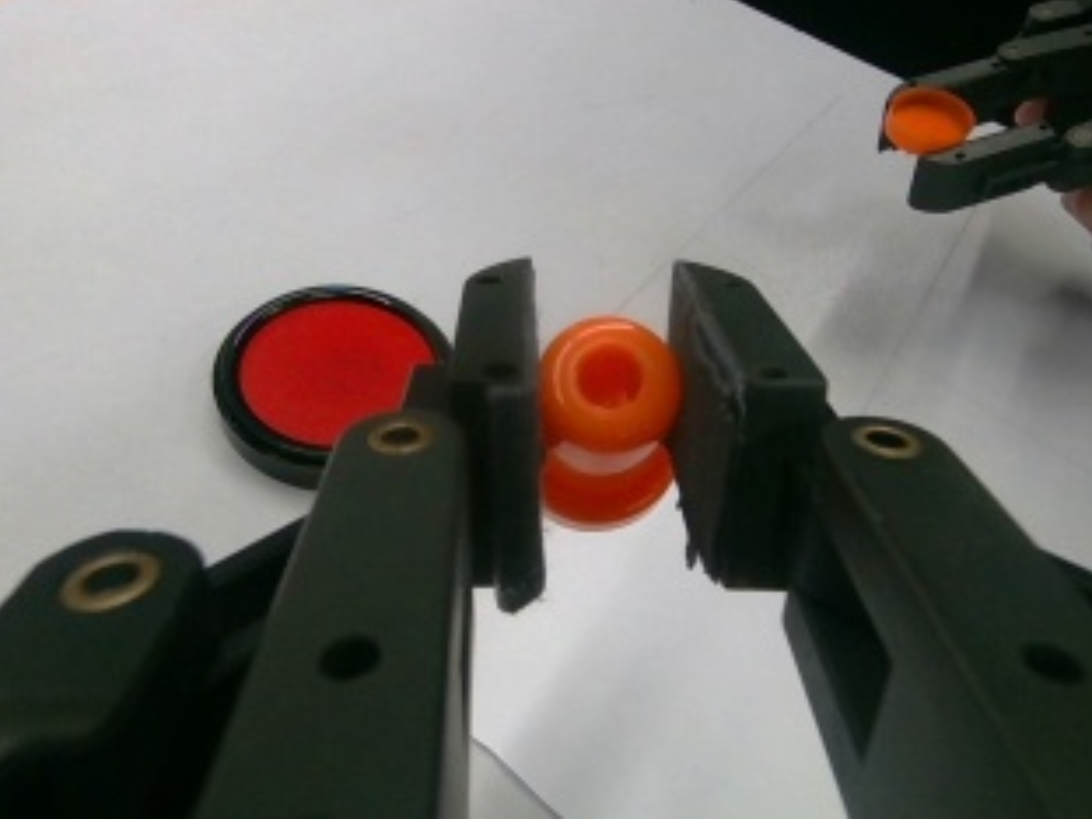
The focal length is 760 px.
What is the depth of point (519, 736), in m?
0.18
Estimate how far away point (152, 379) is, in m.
0.22
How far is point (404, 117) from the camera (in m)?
0.33
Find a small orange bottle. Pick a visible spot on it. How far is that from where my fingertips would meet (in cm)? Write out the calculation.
Where the fingertips would meet: at (583, 366), depth ≈ 10.8 cm
Small orange bottle: at (607, 365), depth ≈ 10.3 cm
Ahead = object depth - fingertip depth = 10.3 - 10.8 = -0.5 cm
Right of the fingertips ≈ 0.3 cm
Down from the fingertips ≈ 0.0 cm
Total distance = sqrt(ahead^2 + right^2 + down^2) = sqrt((-0.5)^2 + 0.3^2 + 0.0^2) = 0.6 cm
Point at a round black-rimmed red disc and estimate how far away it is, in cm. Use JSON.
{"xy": [320, 358], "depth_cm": 22.1}
